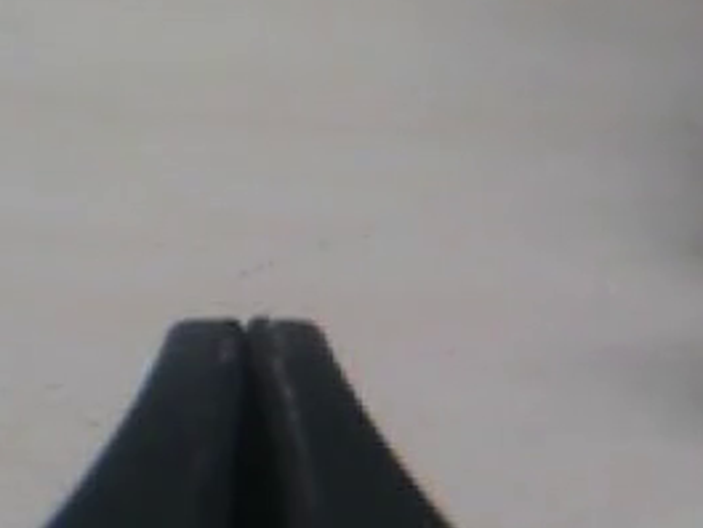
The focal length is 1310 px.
Prompt: What's the camera's distance to pixel <302, 201>? Roughly is fine.
Response: The depth is 16 inches.

Prompt: Pixel <54, 38> vs pixel <57, 398>: how much deeper into the scene is the first? Roughly is fine.
Response: Around 5 inches, I think.

Prompt: how far pixel <302, 201> from pixel <35, 73>
Roughly is fine.
Response: Approximately 4 inches.

Prompt: Estimate how far from the lens pixel <565, 270> is. Roughly is fine.
Response: Somewhere near 16 inches.

